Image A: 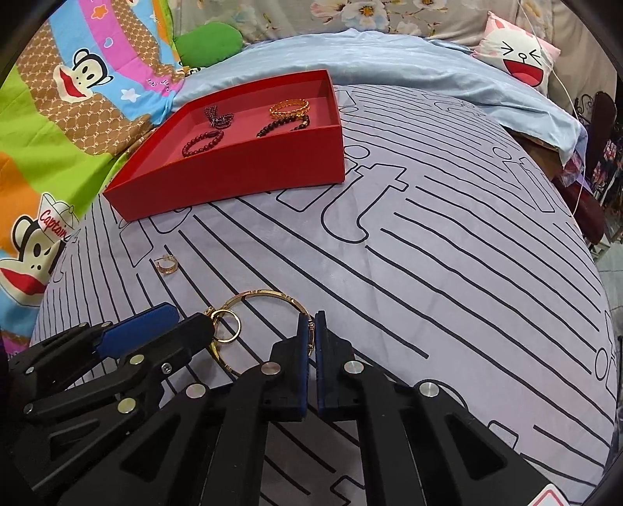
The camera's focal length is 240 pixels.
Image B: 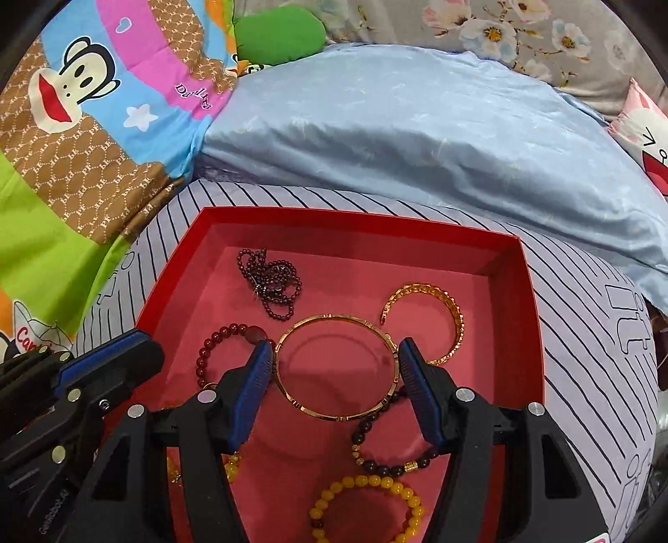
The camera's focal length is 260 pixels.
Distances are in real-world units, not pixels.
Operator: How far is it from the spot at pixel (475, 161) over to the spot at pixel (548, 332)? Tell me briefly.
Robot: Around 203 mm, point to point.
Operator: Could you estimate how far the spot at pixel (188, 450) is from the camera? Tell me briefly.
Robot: 50 mm or so.
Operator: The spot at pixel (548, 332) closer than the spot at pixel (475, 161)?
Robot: Yes
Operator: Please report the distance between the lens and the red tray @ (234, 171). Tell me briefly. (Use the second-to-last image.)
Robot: Roughly 169 mm.
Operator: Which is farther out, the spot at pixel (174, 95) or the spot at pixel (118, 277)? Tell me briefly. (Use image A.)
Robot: Probably the spot at pixel (174, 95).
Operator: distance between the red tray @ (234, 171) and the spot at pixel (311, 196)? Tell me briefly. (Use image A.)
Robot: Roughly 63 mm.
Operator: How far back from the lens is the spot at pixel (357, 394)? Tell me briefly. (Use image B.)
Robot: I'd estimate 146 mm.
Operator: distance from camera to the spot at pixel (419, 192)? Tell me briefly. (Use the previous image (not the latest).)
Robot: 170 mm, roughly.
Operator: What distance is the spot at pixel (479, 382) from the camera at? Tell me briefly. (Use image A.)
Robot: The depth is 93 mm.
